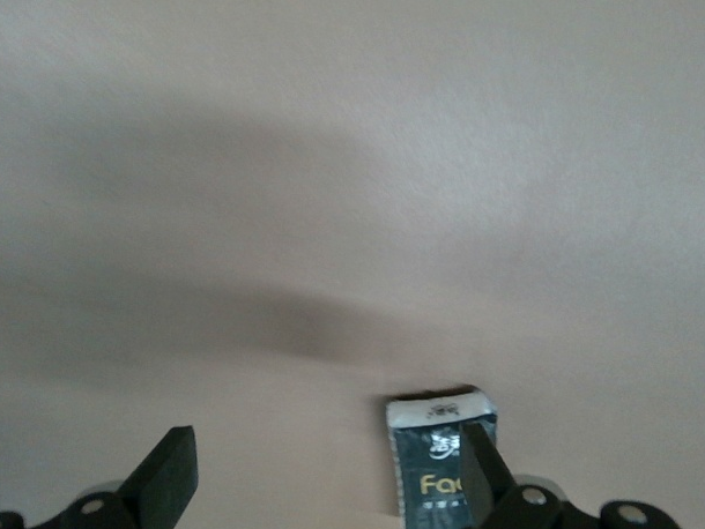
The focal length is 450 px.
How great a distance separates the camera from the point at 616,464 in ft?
0.82

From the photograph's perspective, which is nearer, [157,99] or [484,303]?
[157,99]

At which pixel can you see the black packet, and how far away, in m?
(430,477), 0.211 m

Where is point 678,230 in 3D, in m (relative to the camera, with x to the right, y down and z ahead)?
(0.163, -0.017, 0.220)

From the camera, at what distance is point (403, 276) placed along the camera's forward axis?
218mm

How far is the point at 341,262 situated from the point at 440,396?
9.0 centimetres

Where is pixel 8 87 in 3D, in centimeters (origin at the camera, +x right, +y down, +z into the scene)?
(-14.4, -7.4, 18.9)

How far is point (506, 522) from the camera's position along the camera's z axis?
9.3cm

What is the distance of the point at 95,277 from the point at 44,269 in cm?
2.3

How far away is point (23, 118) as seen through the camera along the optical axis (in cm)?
19.2

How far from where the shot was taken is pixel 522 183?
211 millimetres

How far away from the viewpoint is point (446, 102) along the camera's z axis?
200 mm

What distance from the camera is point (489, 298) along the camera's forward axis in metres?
0.22

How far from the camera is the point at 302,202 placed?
8.16 inches

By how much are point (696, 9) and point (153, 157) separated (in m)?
0.25

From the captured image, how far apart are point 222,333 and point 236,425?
5.2 centimetres

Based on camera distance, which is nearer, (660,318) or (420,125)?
(420,125)
